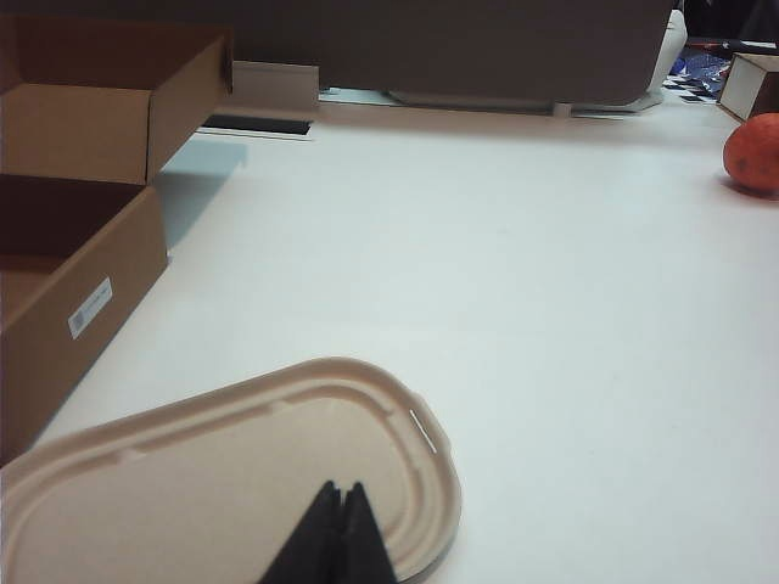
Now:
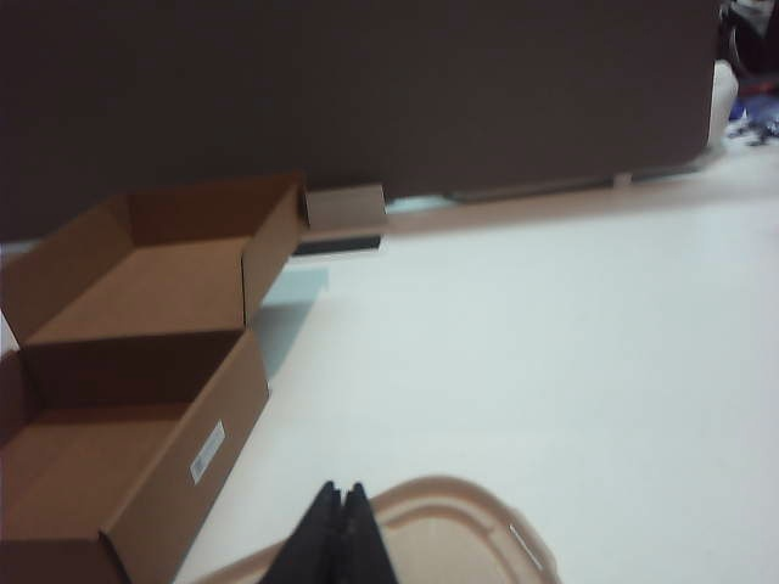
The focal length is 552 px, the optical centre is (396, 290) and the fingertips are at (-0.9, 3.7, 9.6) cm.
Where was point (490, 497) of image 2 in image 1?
[394, 382]
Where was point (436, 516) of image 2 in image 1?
[336, 396]
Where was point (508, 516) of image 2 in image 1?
[409, 402]
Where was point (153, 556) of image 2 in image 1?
[21, 406]
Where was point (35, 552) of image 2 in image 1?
out of view
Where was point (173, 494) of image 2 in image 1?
[46, 346]
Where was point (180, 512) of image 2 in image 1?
[53, 366]
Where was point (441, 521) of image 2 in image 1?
[340, 400]
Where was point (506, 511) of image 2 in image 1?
[409, 397]
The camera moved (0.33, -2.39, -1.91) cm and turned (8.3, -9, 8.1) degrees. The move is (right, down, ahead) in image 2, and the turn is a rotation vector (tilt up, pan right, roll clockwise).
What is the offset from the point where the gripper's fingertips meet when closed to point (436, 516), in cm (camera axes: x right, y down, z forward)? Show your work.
In image 1: (336, 396)
Lens distortion: small
Without the rotation = (336, 396) rotated by (-8.3, 9, -8.1) degrees = (444, 483)
Disparity in y = 483 - 516 = -33 px
Pixels from centre = 483 - 290 = 193 px
Depth = (focal length * move down - pixels from centre * move ahead) / disparity = (552 * (-2.39) - 193 * (-1.91)) / (-33) = (-1319.28 - (-368.63)) / (-33) = -950.65 / (-33) = 28.8 cm
Right of the camera = (x - centre x) * depth / focal length = (436 - 396) * 28.8 / 552 = 2.1 cm
Down from the camera = (y - centre y) * depth / focal length = (516 - 290) * 28.8 / 552 = 11.8 cm
From the fingertips = (right, down, depth) - fingertips = (2.1, 11.8, 28.8) - (-0.9, 3.7, 9.6) = (3.0, 8.1, 19.2) cm
Between the fingers? no
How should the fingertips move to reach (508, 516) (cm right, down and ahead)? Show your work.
In image 1: (409, 402)
Lens distortion: small
Without the rotation = (409, 402) rotated by (-8.3, 9, -8.1) degrees = (522, 482)
Disparity in y = 482 - 516 = -34 px
Pixels from centre = 482 - 290 = 192 px
Depth = (focal length * move down - pixels from centre * move ahead) / disparity = (552 * (-2.39) - 192 * (-1.91)) / (-34) = (-1319.28 - (-366.72)) / (-34) = -952.56 / (-34) = 28.0 cm
Right of the camera = (x - centre x) * depth / focal length = (508 - 396) * 28.0 / 552 = 5.7 cm
Down from the camera = (y - centre y) * depth / focal length = (516 - 290) * 28.0 / 552 = 11.5 cm
From the fingertips = (right, down, depth) - fingertips = (5.7, 11.5, 28.0) - (-0.9, 3.7, 9.6) = (6.6, 7.8, 18.4) cm
Between the fingers? no
